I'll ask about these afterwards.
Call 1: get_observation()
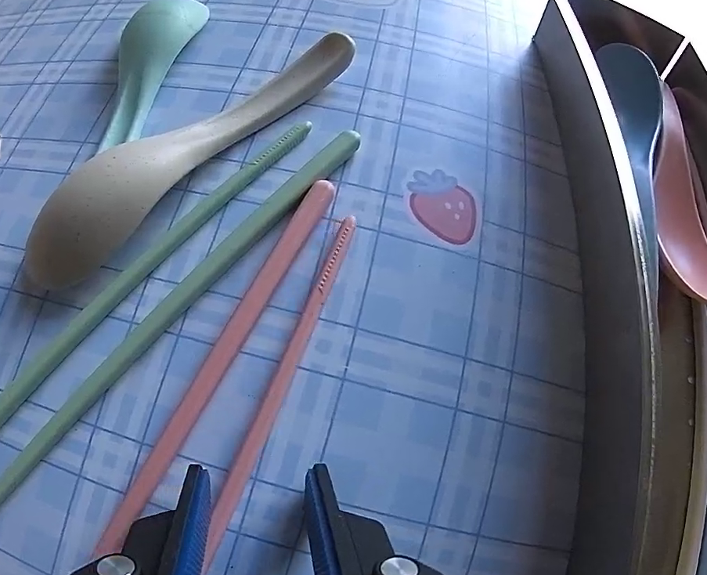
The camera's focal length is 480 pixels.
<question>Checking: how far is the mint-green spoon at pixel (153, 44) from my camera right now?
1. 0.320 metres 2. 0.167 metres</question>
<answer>2</answer>
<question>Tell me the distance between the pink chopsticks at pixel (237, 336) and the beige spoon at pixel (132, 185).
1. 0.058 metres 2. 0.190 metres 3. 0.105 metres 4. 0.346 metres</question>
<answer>1</answer>
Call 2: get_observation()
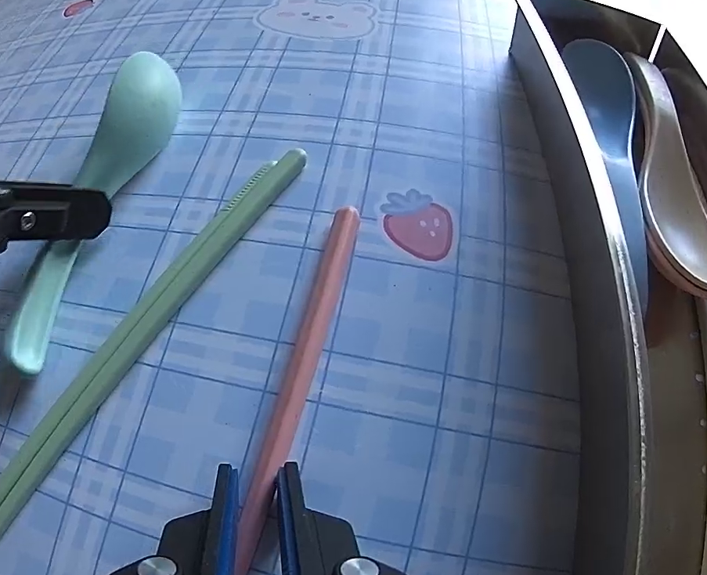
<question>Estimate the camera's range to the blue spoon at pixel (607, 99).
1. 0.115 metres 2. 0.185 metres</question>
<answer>2</answer>
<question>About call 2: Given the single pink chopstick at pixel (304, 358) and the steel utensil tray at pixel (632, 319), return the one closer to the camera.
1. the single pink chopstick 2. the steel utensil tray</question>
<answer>2</answer>
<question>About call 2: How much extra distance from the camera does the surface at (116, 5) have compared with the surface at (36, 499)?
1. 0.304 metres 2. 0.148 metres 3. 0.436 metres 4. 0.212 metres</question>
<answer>2</answer>
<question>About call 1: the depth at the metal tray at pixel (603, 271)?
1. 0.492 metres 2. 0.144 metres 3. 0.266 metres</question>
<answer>2</answer>
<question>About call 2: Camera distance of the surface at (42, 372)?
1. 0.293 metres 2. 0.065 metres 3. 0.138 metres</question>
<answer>3</answer>
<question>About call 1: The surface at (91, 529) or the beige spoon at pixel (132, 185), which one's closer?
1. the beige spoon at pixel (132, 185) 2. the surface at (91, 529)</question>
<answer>2</answer>
